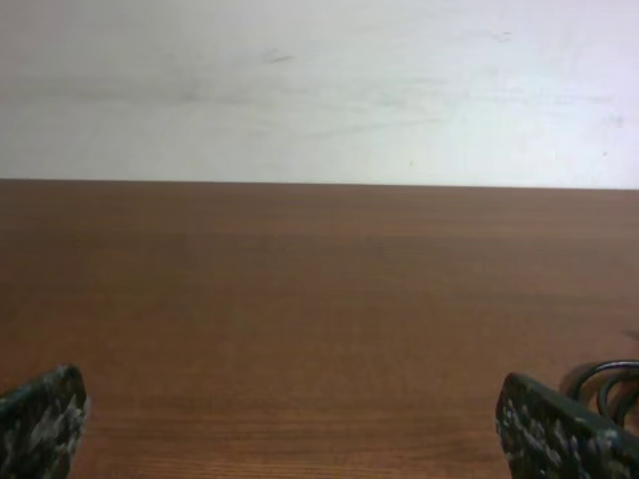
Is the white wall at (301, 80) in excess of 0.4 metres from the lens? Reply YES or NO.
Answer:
YES
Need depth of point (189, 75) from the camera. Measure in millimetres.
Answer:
564 millimetres
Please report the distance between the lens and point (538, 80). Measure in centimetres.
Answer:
57.2 centimetres
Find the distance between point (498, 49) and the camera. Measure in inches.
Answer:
21.8 inches
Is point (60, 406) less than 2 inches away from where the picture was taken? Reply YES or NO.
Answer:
NO
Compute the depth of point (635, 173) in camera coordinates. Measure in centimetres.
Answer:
63.6 centimetres
